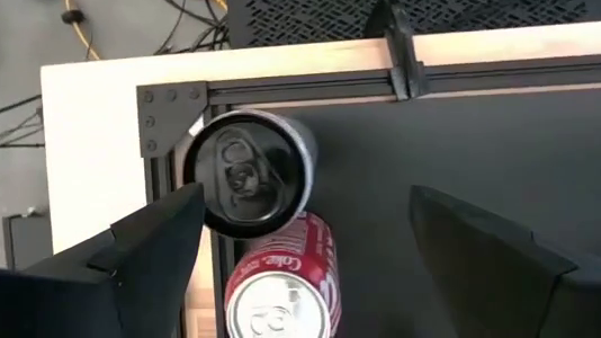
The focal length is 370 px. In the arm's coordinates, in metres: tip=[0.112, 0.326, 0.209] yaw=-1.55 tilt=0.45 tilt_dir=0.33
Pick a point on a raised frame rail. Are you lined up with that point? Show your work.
Raised frame rail: pixel (473, 79)
Spot straight below the gripper: (313, 192)
Gap right in the picture ~ 0.117 m
Gap up in the picture ~ 0.076 m
Picture right, in the arm's axes = (cos(yaw), sin(yaw)) = (cos(-1.55), sin(-1.55)) = (0.021, -1.000)
Picture up, in the arm's axes = (-sin(yaw), cos(yaw)) = (1.000, 0.021)
Move = gap right * picture right + gap up * picture up = 0.117 * (0.021, -1.000) + 0.076 * (1.000, 0.021) = (0.078, -0.115) m
Target = tip + move = (0.112, 0.326) + (0.078, -0.115) = (0.190, 0.211) m
Distance to move = sqrt(0.078**2 + (-0.115)**2) = 0.139 m
Lined up (within 0.02 m)? 0.139 >= 0.02, so no
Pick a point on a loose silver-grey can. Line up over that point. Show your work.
Loose silver-grey can: pixel (247, 176)
Spot straight below the gripper: (313, 192)
Gap right in the picture ~ -0.027 m
Gap up in the picture ~ 0.007 m
Picture right, in the arm's axes = (cos(yaw), sin(yaw)) = (cos(-1.55), sin(-1.55)) = (0.021, -1.000)
Picture up, in the arm's axes = (-sin(yaw), cos(yaw)) = (1.000, 0.021)
Move = gap right * picture right + gap up * picture up = -0.027 * (0.021, -1.000) + 0.007 * (1.000, 0.021) = (0.006, 0.027) m
Target = tip + move = (0.112, 0.326) + (0.006, 0.027) = (0.118, 0.353) m
Distance to move = sqrt(0.006**2 + 0.027**2) = 0.028 m
Lined up already (within 0.02 m)? 0.028 >= 0.02, so no
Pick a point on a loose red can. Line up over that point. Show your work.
Loose red can: pixel (276, 287)
Spot straight below the gripper: (313, 192)
Gap right in the picture ~ -0.021 m
Gap up in the picture ~ -0.051 m
Picture right, in the arm's axes = (cos(yaw), sin(yaw)) = (cos(-1.55), sin(-1.55)) = (0.021, -1.000)
Picture up, in the arm's axes = (-sin(yaw), cos(yaw)) = (1.000, 0.021)
Move = gap right * picture right + gap up * picture up = -0.021 * (0.021, -1.000) + (-0.051) * (1.000, 0.021) = (-0.051, 0.020) m
Target = tip + move = (0.112, 0.326) + (-0.051, 0.020) = (0.061, 0.346) m
Distance to move = sqrt((-0.051)**2 + 0.020**2) = 0.055 m
Lined up already (within 0.02 m)? 0.055 >= 0.02, so no
